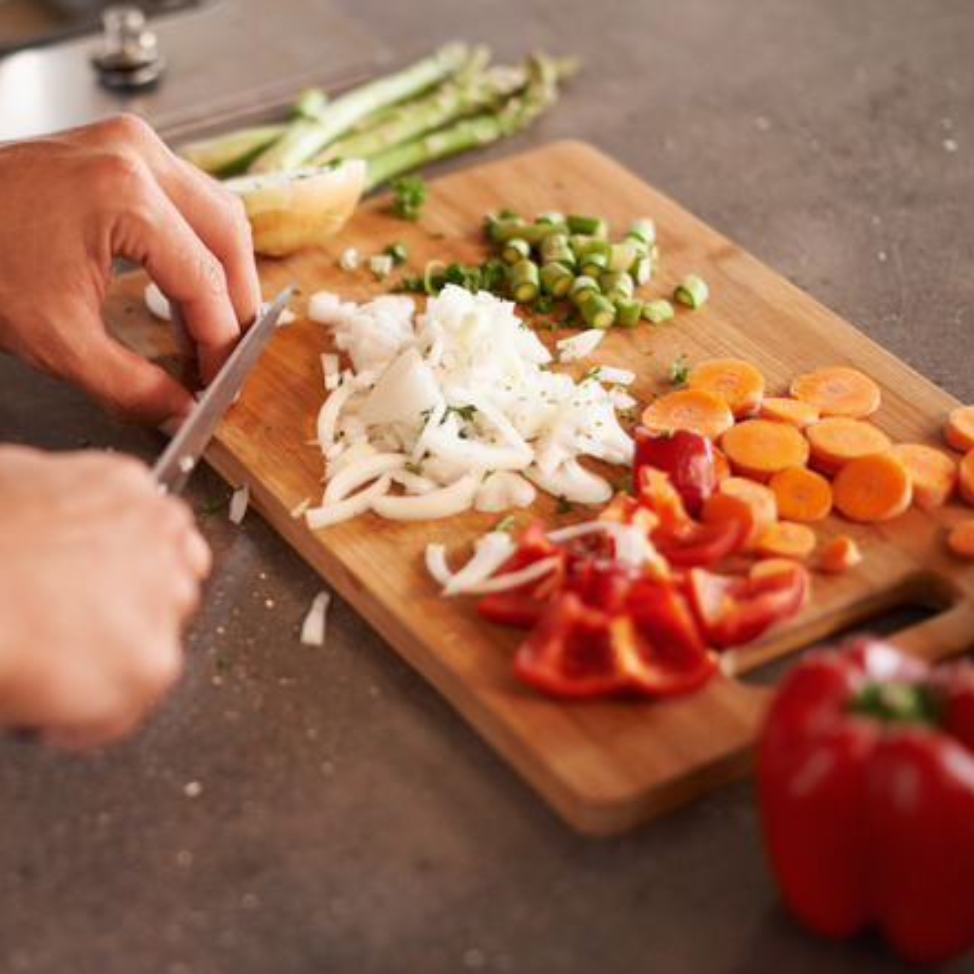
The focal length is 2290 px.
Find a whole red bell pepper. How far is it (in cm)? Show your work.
Location: (892, 797)
Opposite edges: (843, 645), (948, 957)
Size in the image = √((948 − 843)² + (957 − 645)²) = 329 px
Actual size ≈ 9.7 cm
Depth = focal length × actual size ÷ size in the image = 2290 × 9.7 ÷ 329 = 67.5 cm
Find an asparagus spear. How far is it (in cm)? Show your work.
Location: (356, 107)
Opposite edges: (250, 170), (465, 45)
Size in the image = √((465 − 250)² + (170 − 45)²) = 249 px
Actual size ≈ 12.1 cm
Depth = focal length × actual size ÷ size in the image = 2290 × 12.1 ÷ 249 = 111.3 cm
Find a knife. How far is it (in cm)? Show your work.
Location: (216, 399)
Opposite edges: (161, 490), (292, 281)
Size in the image = √((292 − 161)² + (490 − 281)²) = 247 px
Actual size ≈ 9.2 cm
Depth = focal length × actual size ÷ size in the image = 2290 × 9.2 ÷ 247 = 85.3 cm
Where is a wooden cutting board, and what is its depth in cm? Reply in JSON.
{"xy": [474, 650], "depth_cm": 79.2}
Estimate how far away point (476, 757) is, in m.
0.78
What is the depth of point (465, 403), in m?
0.88
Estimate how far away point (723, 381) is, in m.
0.90
